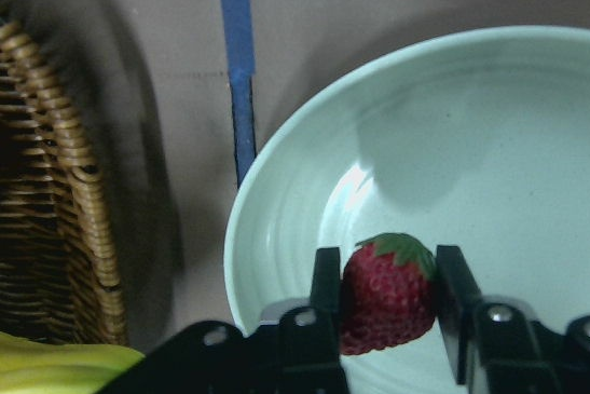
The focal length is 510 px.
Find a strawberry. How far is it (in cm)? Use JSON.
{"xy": [386, 286], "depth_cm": 13.9}
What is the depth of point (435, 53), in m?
0.142
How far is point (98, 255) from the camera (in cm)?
17.3
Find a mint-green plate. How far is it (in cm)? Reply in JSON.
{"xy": [525, 146], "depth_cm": 17.2}
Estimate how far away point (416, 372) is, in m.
0.226
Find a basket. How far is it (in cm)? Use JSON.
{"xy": [60, 294], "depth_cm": 22.3}
